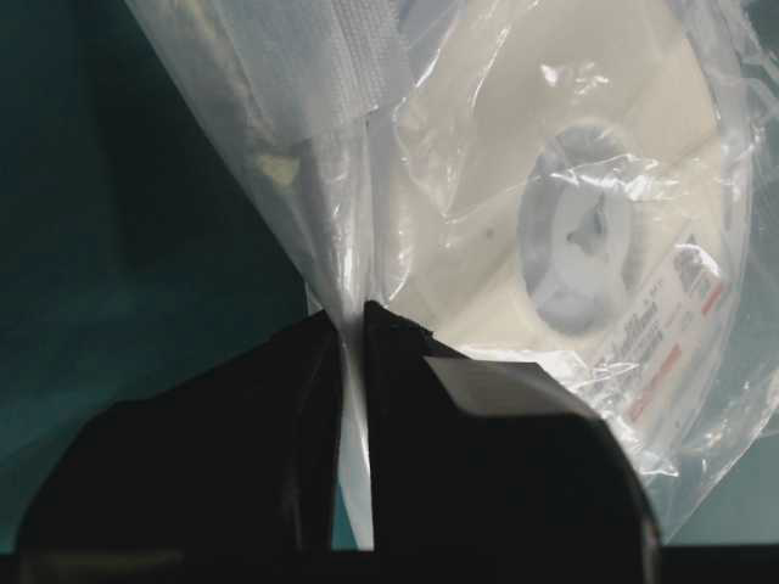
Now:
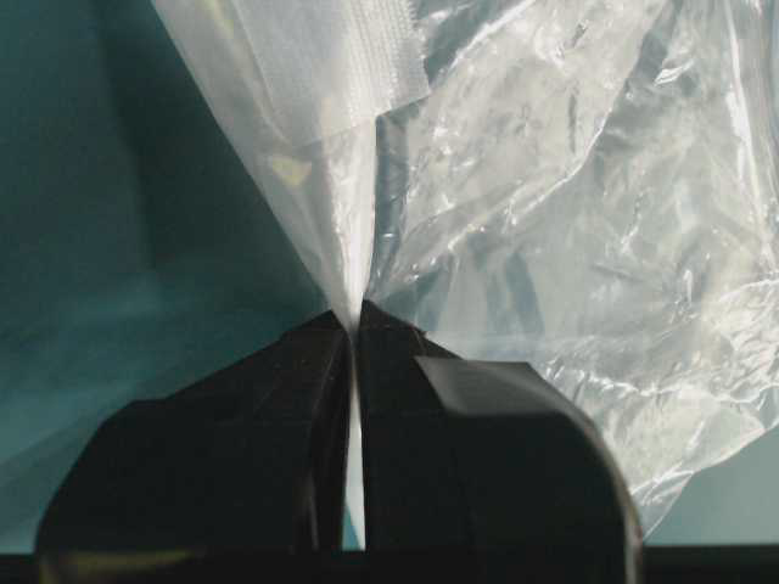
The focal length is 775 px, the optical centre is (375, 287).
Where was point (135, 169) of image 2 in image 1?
[120, 170]
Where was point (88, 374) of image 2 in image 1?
[72, 379]
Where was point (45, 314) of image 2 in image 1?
[28, 318]
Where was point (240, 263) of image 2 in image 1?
[227, 266]
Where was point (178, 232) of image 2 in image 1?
[164, 235]
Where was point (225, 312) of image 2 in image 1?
[213, 315]
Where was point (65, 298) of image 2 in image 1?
[48, 302]
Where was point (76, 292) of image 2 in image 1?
[60, 296]
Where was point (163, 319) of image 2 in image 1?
[149, 323]
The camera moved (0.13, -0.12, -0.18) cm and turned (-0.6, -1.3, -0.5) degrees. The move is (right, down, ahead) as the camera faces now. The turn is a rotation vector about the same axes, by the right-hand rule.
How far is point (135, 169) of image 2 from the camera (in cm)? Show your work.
Same point in image 1: (120, 170)
Lens distortion: small
With the camera's turn undone = (120, 170) rotated by (0.6, 1.3, 0.5) degrees = (140, 160)
Parallax in y = 160 − 169 = -9 px, too small to triangulate
Depth by eye ≈ 13.9 cm
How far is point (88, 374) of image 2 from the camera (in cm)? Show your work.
Same point in image 1: (72, 379)
Lens distortion: small
With the camera's turn undone = (72, 379) rotated by (0.6, 1.3, 0.5) degrees = (92, 367)
Parallax in y = 367 − 374 = -7 px, too small to triangulate
Depth by eye ≈ 14.3 cm
